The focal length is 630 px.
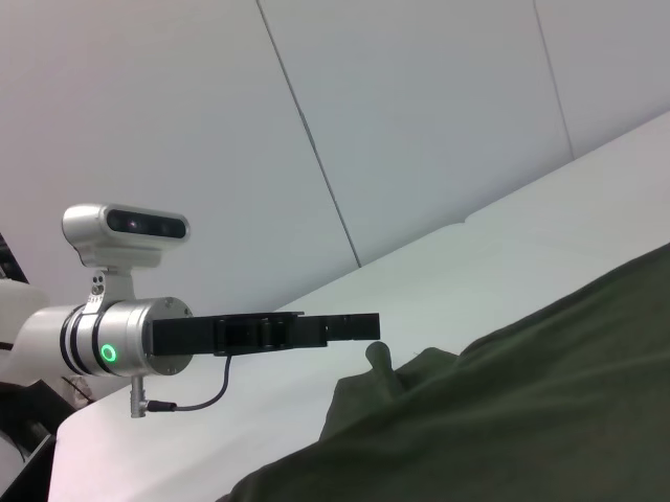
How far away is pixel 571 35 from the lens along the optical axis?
3.155ft

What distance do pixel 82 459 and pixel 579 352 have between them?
0.504 m

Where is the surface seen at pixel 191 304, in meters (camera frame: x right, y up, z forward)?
(-0.200, -0.068, 0.849)

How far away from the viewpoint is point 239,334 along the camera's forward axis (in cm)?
41.3

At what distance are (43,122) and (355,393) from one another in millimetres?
485

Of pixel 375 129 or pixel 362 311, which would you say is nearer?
pixel 362 311

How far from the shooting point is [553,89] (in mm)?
972

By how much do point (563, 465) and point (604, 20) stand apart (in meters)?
0.802

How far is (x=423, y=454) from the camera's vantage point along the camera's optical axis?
444mm

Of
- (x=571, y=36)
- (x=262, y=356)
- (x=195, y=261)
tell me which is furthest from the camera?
(x=571, y=36)

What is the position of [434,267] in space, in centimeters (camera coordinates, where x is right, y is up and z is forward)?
(11.8, -1.7, 79.5)

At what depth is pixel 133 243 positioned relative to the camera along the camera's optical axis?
45.5 cm

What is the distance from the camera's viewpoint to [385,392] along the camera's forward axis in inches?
21.09

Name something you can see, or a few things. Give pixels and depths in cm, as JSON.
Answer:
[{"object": "shirt", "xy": [523, 407], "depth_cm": 45.9}]

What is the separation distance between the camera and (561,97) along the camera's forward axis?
981 mm

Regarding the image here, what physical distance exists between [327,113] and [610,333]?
1.600ft

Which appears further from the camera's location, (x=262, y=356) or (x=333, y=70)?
(x=333, y=70)

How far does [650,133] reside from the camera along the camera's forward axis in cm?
96.5
